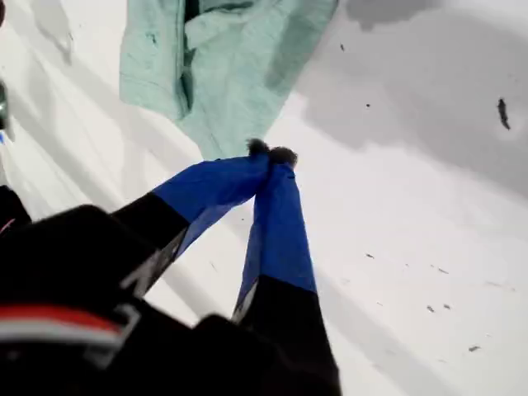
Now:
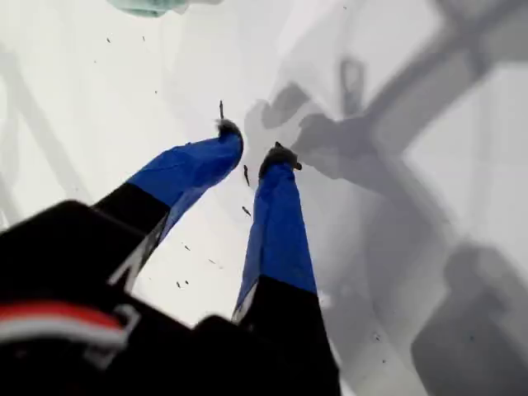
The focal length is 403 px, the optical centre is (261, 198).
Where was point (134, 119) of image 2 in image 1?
[343, 147]
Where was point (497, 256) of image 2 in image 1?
out of view
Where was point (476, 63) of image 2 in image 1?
out of view
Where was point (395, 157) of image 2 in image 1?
out of view
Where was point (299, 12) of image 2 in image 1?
out of view
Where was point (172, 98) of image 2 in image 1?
[412, 113]
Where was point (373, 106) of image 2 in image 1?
out of view
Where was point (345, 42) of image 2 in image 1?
out of view
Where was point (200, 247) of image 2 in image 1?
[465, 278]
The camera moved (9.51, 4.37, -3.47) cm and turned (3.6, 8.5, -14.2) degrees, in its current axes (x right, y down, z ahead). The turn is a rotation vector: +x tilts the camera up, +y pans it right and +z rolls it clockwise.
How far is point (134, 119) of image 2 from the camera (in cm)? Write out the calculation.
Match in image 1: (343, 147)
Lens distortion: small
Corrected for the turn = (343, 147) rotated by (-3.6, -8.5, 14.2) degrees = (289, 187)
Parallax in x = 289 - 134 = 155 px
Pixels from centre = 289 - 261 = 28 px
Depth = (focal length * move right - pixels from centre * move ahead) / parallax = (403 * 9.51 - 28 * (-3.47)) / 155 = (3832.53 - (-97.16)) / 155 = 3929.69 / 155 = 25.4 cm
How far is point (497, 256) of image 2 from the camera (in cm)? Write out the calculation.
Match in image 1: out of view, so can't triangulate
Depth: about 13.6 cm
